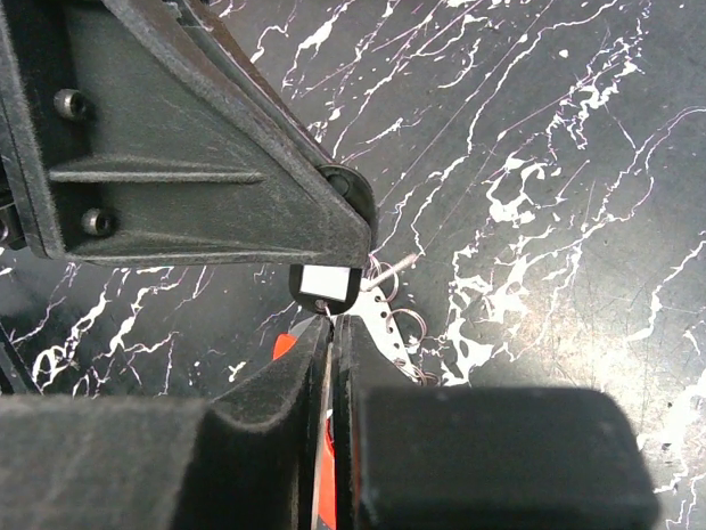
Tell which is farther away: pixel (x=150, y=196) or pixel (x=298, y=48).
pixel (x=298, y=48)
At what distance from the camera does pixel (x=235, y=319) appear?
Depth: 300 mm.
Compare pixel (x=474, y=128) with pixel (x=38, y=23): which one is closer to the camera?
Pixel (x=38, y=23) is closest.
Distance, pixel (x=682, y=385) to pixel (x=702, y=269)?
Around 58 mm.
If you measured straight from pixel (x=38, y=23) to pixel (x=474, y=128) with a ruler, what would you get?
Estimated: 229 mm.
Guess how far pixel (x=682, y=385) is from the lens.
The depth is 209 mm.
